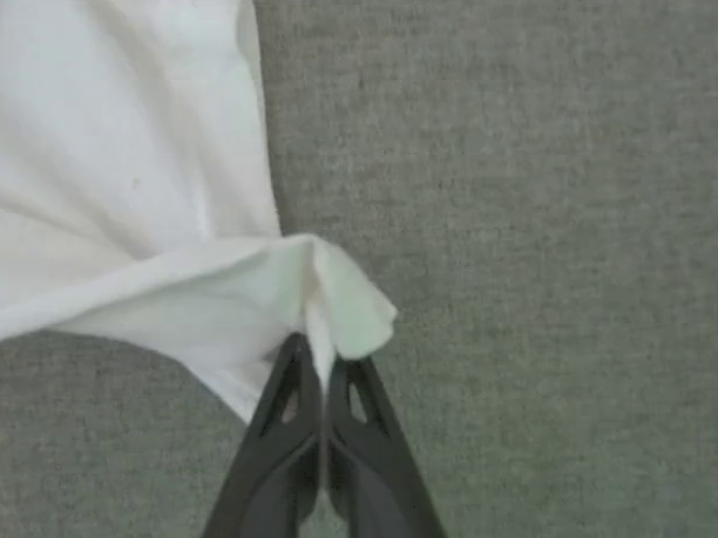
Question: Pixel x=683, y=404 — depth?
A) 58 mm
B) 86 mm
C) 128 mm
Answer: C

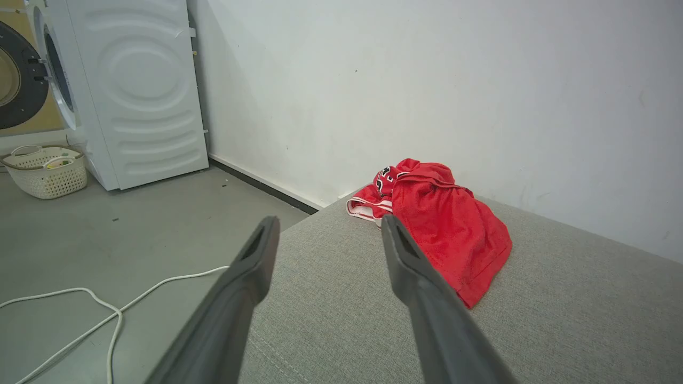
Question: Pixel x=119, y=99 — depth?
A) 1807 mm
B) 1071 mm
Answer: B

